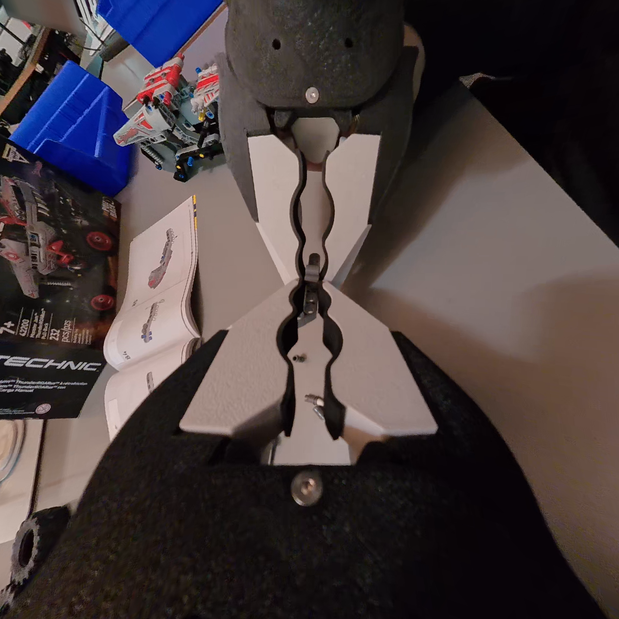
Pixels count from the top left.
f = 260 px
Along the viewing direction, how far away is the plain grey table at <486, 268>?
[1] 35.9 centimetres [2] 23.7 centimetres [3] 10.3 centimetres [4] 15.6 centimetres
4
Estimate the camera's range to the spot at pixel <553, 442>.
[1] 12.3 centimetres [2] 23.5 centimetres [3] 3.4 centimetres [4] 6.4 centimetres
1
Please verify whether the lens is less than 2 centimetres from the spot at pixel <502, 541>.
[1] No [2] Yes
1
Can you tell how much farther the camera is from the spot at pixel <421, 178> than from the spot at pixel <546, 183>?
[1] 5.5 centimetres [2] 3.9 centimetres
2
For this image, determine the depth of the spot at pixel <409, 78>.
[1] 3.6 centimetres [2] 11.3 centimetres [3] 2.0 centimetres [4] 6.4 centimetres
2
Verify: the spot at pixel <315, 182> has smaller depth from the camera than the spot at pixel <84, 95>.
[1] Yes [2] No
1
